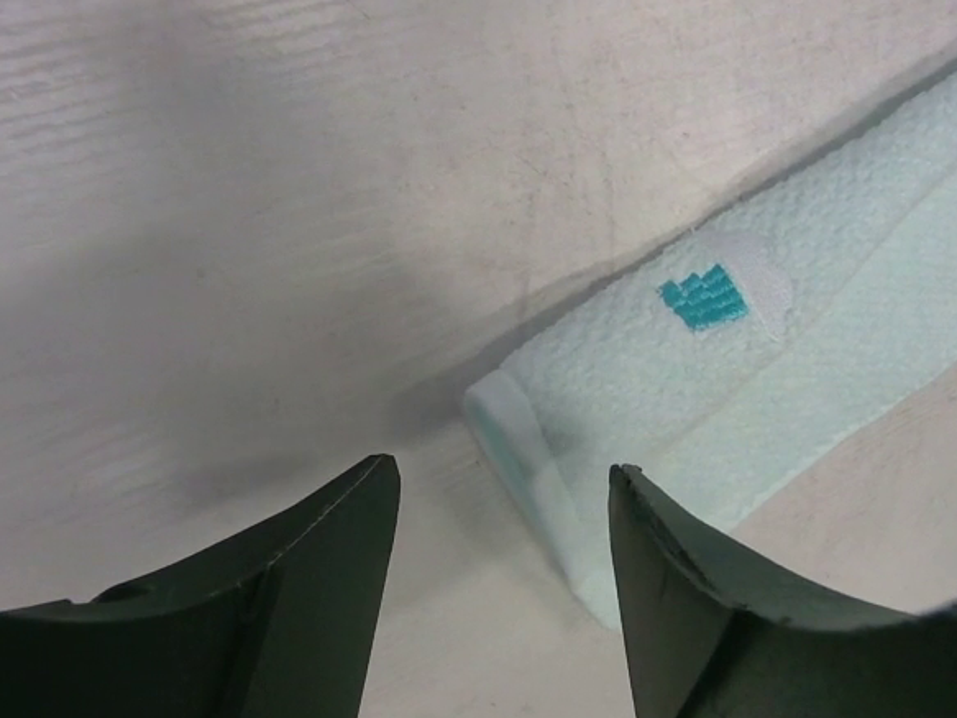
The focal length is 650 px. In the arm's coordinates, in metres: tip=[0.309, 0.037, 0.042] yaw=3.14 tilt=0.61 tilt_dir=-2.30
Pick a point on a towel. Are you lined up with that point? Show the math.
Towel: pixel (829, 294)
Going straight down, the gripper lands at: (457, 420)
Offset right in the picture ≈ 0.132 m
Offset up in the picture ≈ 0.020 m
Picture right, in the arm's axes = (cos(yaw), sin(yaw)) = (cos(3.14), sin(3.14)) = (-1.000, 0.002)
Picture up, in the arm's axes = (-sin(yaw), cos(yaw)) = (-0.002, -1.000)
Move = offset right · picture right + offset up · picture up = 0.132 · (-1.000, 0.002) + 0.020 · (-0.002, -1.000) = (-0.132, -0.020) m
Goal = tip + move = (0.309, 0.037) + (-0.132, -0.020) = (0.177, 0.017) m
Distance to move = √((-0.132)² + (-0.020)²) = 0.134 m
Lined up (within 0.02 m)? 0.134 ≥ 0.02, so no
